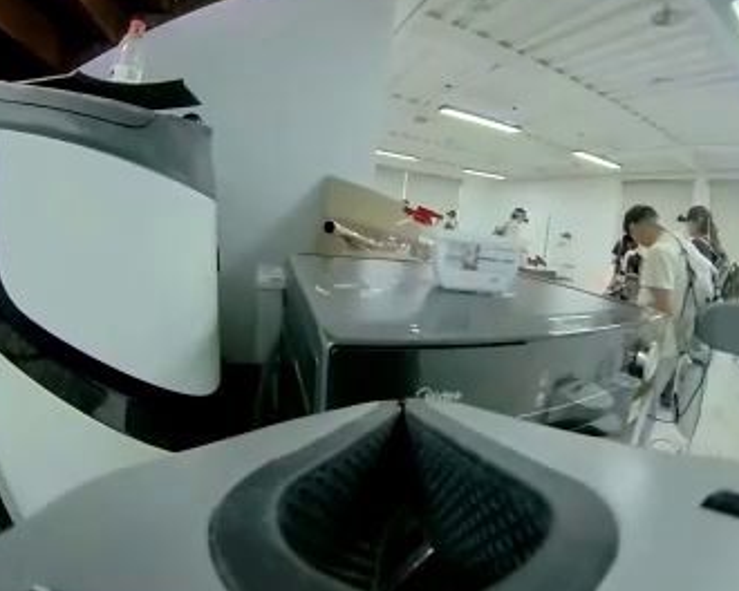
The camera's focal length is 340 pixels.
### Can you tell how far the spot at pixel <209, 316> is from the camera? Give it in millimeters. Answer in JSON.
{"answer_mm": 467}

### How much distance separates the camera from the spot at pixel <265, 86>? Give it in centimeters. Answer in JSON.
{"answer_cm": 133.4}

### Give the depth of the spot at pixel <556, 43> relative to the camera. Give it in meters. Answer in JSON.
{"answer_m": 2.049}

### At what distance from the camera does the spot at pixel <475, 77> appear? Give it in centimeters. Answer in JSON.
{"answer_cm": 291.6}

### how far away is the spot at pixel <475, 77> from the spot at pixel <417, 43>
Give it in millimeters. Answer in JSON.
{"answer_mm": 885}

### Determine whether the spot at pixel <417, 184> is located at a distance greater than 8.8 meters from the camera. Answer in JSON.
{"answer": false}

